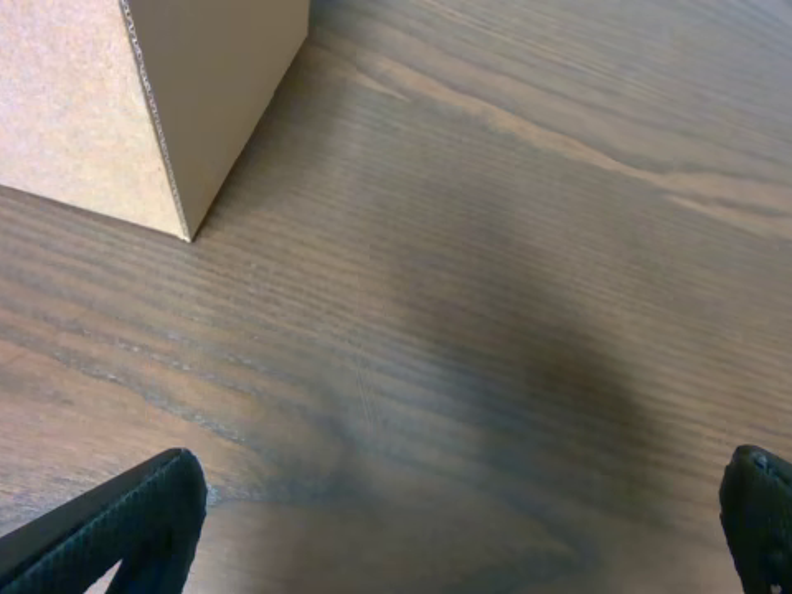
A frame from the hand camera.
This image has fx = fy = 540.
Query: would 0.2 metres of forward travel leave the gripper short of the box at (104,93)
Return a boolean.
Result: false
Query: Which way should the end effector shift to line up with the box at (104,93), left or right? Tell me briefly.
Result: To center on the box at (104,93), the arm must translate left.
